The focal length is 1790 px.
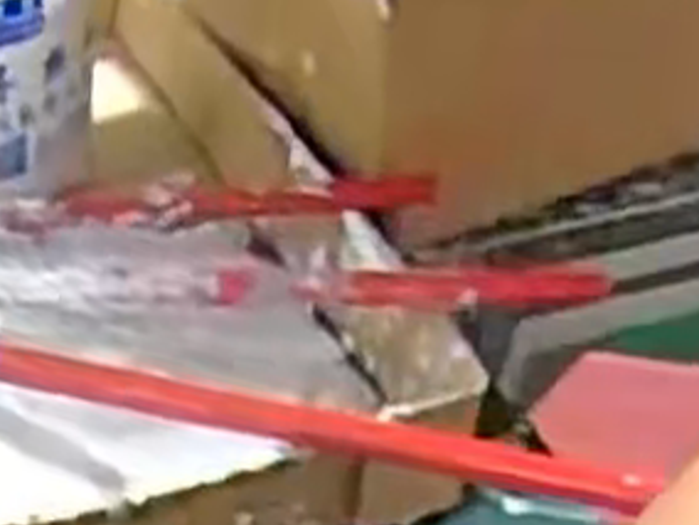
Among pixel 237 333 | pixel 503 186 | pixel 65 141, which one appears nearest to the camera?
pixel 237 333

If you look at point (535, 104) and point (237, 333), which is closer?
point (237, 333)

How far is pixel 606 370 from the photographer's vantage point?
0.65 meters

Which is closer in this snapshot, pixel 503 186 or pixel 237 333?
pixel 237 333

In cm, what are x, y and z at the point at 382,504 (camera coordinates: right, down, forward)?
(0.8, 6.1, 46.1)

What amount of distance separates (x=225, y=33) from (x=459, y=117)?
89mm

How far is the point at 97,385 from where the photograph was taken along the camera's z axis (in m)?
0.48

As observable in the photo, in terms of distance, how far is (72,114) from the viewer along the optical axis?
60.5 centimetres

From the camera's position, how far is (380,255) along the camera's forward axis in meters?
0.53

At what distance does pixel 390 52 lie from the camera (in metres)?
0.61

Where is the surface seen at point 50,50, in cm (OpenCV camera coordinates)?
(-9.8, -7.0, 58.2)

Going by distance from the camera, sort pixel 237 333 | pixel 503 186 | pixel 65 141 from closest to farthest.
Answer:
pixel 237 333, pixel 65 141, pixel 503 186

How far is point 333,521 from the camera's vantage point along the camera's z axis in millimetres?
464

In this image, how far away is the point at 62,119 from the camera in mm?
598

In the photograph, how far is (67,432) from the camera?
50.0 cm

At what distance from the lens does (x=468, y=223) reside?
0.58 metres

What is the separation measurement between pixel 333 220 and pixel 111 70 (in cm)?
16.6

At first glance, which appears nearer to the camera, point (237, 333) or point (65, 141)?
point (237, 333)

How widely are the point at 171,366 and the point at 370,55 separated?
5.50 inches

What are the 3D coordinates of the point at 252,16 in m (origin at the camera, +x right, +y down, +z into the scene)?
(-0.033, -0.085, 0.616)

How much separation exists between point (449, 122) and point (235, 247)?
0.12 meters

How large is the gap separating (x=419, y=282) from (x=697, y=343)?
20.2cm
